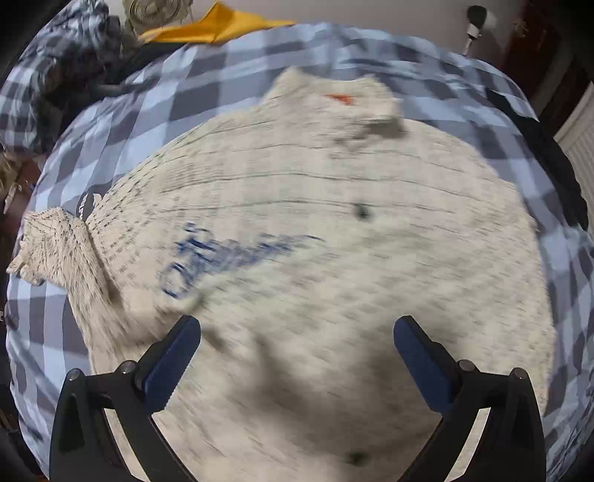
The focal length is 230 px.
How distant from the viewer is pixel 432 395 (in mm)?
59

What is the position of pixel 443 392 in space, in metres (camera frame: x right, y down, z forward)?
(0.049, 0.049, 0.052)

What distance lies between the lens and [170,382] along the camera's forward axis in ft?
0.218

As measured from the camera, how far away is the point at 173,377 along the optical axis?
0.069 metres

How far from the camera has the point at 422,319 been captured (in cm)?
15.5

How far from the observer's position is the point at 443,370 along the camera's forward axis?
0.058m

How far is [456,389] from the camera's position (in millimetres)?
49

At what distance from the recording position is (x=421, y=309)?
15.8cm

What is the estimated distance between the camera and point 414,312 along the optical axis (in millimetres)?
159

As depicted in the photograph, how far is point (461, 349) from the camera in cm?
14.0
